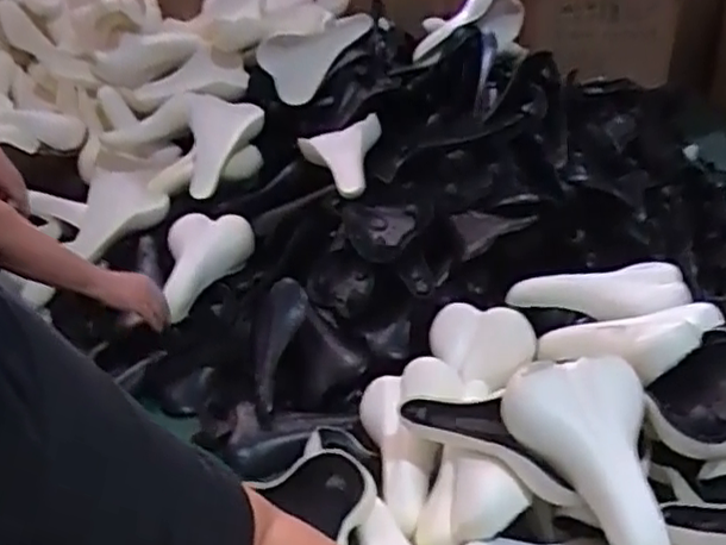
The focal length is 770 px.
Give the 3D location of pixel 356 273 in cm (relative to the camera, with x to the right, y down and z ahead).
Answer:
(-1.1, 0.1, 132.7)

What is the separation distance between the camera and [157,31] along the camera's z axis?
1.556 metres

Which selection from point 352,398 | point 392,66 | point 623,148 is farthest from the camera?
point 392,66

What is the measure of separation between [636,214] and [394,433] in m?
0.558

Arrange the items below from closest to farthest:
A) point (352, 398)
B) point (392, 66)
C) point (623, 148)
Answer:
point (352, 398) < point (623, 148) < point (392, 66)

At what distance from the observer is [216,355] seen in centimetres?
126.5

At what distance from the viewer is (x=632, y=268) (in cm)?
114.5

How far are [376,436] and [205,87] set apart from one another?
92.1 cm

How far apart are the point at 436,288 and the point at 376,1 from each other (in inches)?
22.14

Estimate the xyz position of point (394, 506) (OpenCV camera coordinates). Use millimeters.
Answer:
(40, 294, 963)

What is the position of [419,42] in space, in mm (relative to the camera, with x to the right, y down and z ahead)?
(110, -447, 1487)

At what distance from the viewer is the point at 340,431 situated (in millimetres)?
1105

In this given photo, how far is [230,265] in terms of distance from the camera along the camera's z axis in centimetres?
142.9

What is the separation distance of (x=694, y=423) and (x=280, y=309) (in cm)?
65.6

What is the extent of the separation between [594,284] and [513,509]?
401mm

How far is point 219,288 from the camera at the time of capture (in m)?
1.324

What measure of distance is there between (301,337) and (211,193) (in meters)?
0.371

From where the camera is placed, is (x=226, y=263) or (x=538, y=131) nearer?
(x=538, y=131)

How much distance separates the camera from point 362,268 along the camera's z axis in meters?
1.301

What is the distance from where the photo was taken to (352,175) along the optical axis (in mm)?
1277

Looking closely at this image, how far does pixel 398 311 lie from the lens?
1219mm

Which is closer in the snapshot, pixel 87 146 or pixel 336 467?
pixel 336 467

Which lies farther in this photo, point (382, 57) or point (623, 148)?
point (382, 57)
